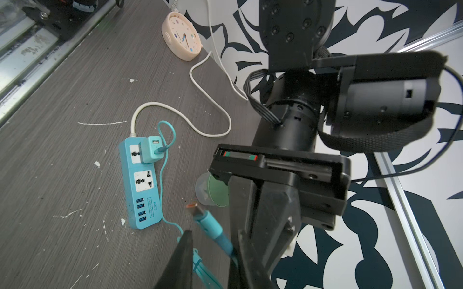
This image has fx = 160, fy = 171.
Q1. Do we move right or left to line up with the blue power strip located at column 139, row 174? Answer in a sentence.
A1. Relative to my fingers, the blue power strip located at column 139, row 174 is on my left.

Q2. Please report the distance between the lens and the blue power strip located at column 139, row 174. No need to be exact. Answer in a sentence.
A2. The picture puts the blue power strip located at column 139, row 174 at a depth of 0.30 metres.

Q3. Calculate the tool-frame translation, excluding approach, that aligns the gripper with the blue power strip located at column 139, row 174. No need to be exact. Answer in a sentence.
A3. The gripper should go 0.16 metres to the left and 0.09 metres down.

